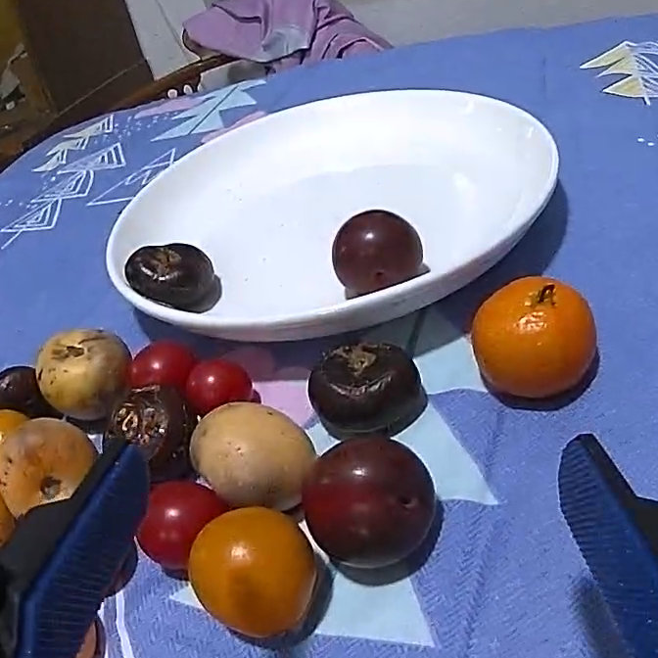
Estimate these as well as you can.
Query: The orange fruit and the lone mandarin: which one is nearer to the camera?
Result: the orange fruit
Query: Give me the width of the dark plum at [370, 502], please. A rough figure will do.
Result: Maybe 0.04 m.
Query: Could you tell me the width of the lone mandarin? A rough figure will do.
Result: Looks like 0.05 m.
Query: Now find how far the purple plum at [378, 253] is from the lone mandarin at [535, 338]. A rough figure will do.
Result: I'd say 0.08 m.
